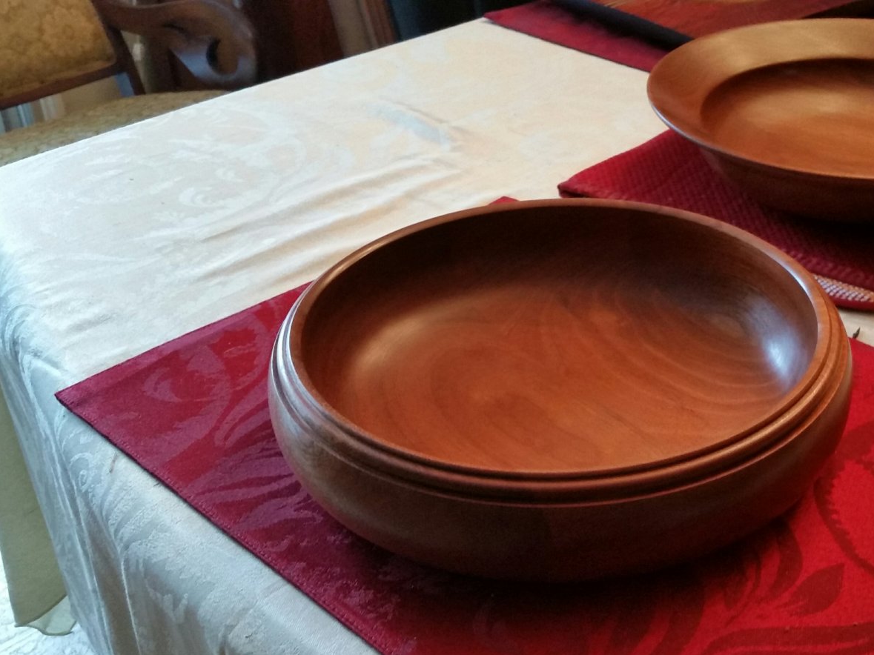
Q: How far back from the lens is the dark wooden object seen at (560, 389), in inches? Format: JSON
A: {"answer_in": 29.5}
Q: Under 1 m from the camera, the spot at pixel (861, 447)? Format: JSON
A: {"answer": true}
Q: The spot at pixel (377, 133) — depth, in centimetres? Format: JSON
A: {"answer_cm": 109.9}
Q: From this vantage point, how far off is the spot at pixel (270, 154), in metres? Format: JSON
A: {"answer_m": 1.061}
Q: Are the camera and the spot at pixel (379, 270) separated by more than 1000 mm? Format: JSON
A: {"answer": false}
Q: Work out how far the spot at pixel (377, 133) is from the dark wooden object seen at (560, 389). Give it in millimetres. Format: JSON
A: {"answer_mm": 432}
